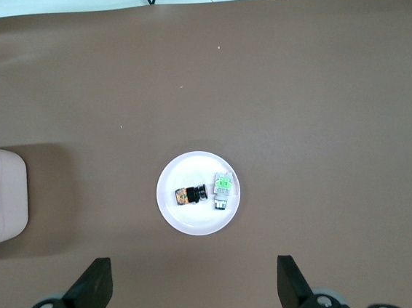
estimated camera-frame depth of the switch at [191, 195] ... 607mm
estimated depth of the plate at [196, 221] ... 629mm
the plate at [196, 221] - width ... 183mm
